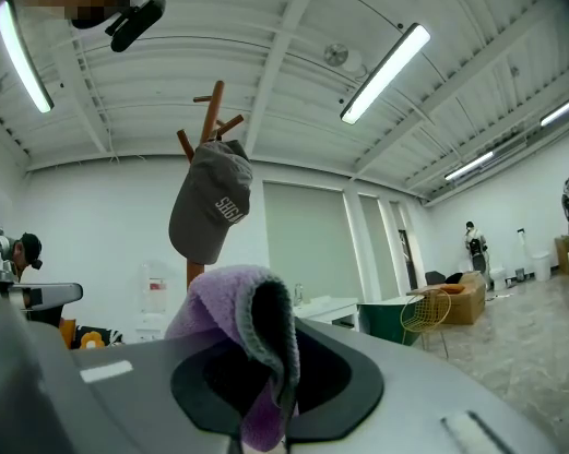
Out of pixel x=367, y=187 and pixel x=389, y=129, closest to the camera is pixel x=389, y=129.
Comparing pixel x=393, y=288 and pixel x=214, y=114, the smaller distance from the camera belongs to pixel x=214, y=114.
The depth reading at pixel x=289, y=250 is 1.98 m.
